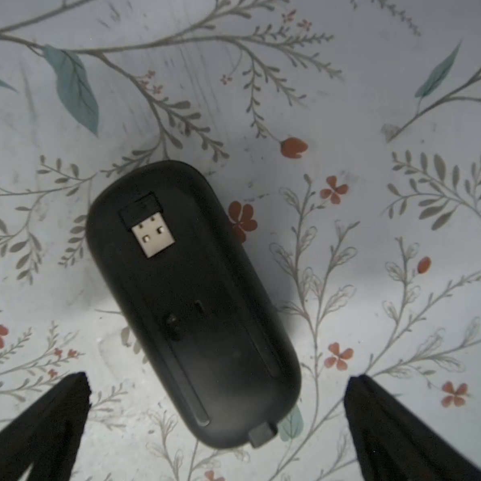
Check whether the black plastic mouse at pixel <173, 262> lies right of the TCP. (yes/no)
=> No.
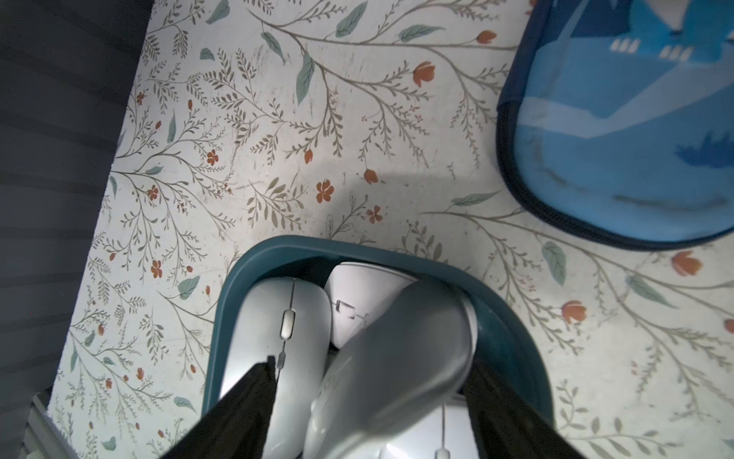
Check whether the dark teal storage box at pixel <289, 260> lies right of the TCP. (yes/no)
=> No.
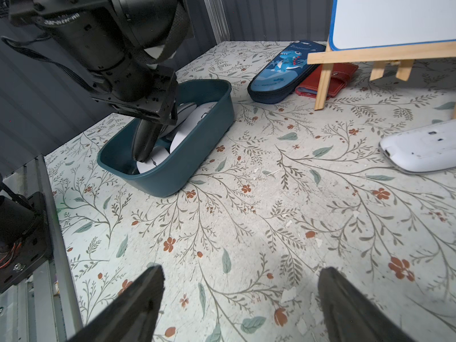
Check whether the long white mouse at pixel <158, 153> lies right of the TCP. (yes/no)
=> No.
